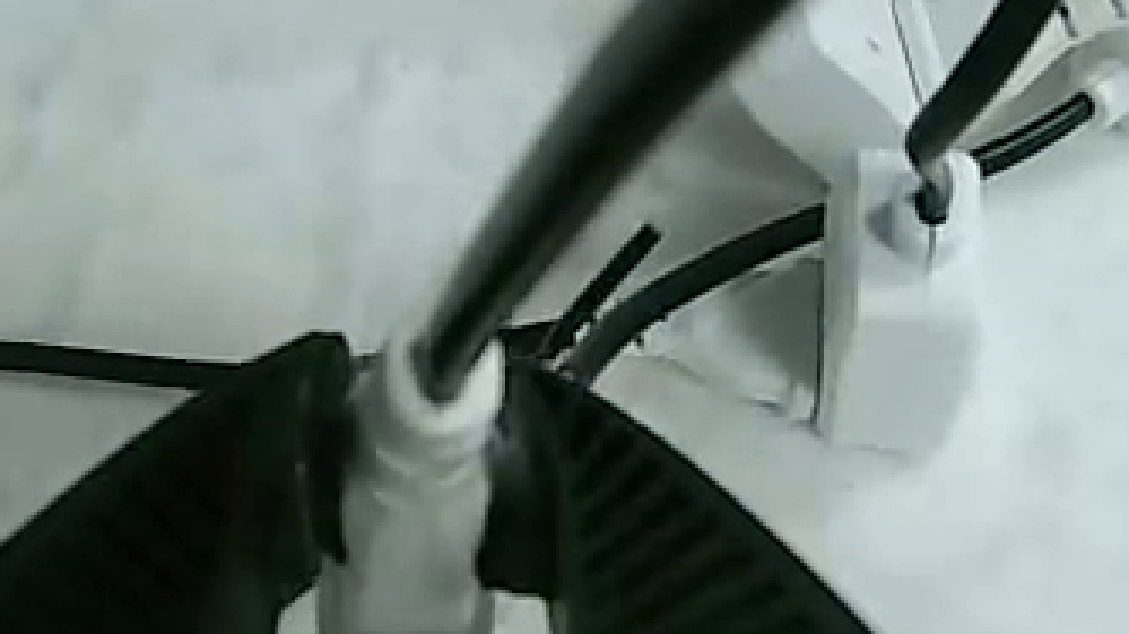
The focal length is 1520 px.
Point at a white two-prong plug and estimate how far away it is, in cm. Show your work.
Location: (398, 554)
Edges: (340, 502), (486, 509)
Size in the image = sqrt((486 - 340)^2 + (509 - 502)^2) = 146 px
Actual size ≈ 1.2 cm
Depth = focal length * actual size / size in the image = 1520 * 1.2 / 146 = 12.5 cm
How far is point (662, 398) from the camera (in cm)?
24.9
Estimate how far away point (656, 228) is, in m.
0.27
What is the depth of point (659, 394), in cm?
24.9
